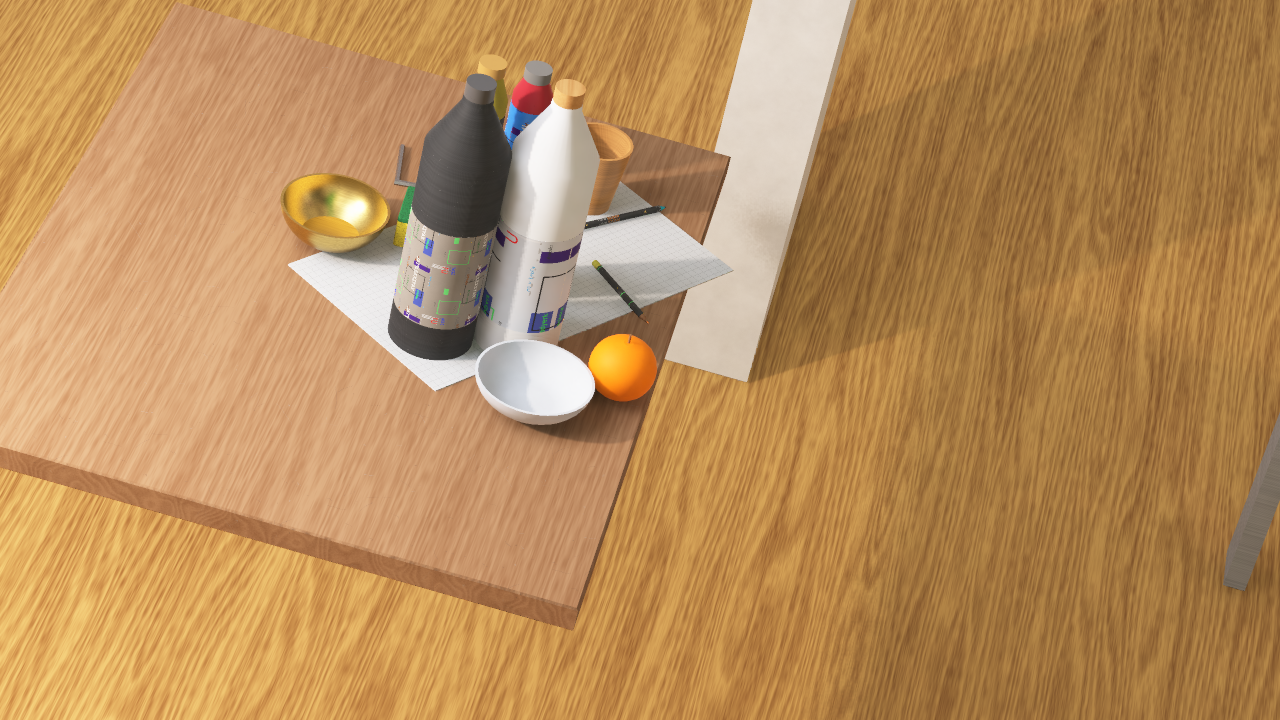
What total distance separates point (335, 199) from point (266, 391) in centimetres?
32.3

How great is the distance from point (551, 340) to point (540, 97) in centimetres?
35.7

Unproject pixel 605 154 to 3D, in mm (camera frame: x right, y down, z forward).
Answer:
(-37, -223, 4088)

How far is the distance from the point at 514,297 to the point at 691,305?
1537 mm

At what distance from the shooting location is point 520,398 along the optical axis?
3792 mm

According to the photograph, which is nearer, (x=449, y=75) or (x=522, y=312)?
(x=522, y=312)

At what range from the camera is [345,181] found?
3.972 metres

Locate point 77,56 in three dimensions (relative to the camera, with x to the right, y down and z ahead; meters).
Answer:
(-0.850, -0.459, 5.700)

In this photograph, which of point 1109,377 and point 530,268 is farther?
point 1109,377

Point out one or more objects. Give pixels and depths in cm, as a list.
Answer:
- bottle (540,224): 373.7 cm
- pencil (619,290): 396.6 cm

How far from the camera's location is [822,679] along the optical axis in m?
4.900

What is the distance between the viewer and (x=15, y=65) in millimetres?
5648

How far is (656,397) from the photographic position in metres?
5.310

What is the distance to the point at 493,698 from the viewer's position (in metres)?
4.747

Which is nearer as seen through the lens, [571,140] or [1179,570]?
[571,140]

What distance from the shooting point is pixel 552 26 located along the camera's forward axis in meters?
6.032

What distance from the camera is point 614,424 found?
12.450 feet

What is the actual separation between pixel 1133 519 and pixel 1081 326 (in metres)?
0.448
